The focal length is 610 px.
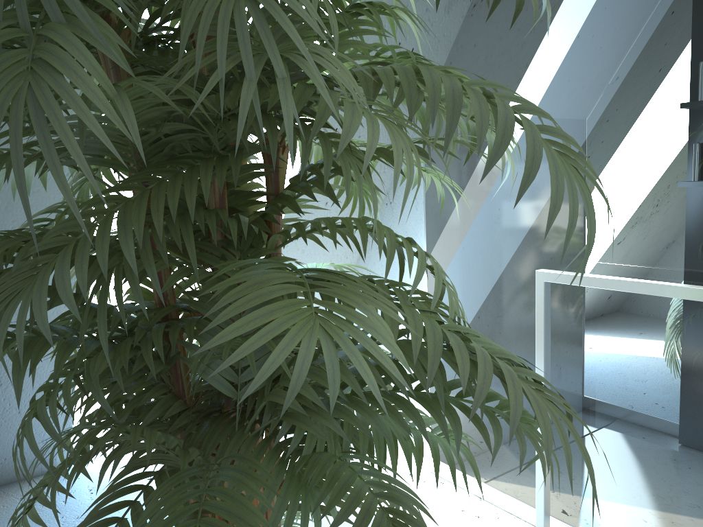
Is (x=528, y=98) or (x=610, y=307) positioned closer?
(x=610, y=307)

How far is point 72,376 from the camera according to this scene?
27.5 inches

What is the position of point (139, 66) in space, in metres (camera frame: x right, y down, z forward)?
(-0.29, -0.27, 0.83)

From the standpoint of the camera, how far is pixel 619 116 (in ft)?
5.21

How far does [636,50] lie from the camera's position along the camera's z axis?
153 centimetres

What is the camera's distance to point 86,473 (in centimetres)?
98

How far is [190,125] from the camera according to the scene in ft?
2.37

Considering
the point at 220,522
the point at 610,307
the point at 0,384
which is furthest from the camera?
the point at 0,384

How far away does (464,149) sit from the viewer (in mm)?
2036

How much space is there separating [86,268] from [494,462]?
180cm

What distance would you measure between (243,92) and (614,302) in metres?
1.49

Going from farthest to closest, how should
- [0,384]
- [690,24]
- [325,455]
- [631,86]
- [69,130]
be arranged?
[0,384] → [631,86] → [690,24] → [325,455] → [69,130]

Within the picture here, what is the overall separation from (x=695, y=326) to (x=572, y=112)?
0.65m

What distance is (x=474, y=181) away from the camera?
6.62 feet

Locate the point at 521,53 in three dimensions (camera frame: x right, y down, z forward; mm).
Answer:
(505, -626, 1810)

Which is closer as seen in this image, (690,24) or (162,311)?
(162,311)

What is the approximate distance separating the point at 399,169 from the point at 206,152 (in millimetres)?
335

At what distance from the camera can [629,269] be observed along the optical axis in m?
1.61

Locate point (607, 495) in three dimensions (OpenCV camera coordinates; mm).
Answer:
(733, 663, 1741)

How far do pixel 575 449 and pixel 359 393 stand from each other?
54.8 inches

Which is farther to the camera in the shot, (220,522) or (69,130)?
(220,522)

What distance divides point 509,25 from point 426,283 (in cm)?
92

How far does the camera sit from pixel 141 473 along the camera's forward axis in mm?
822
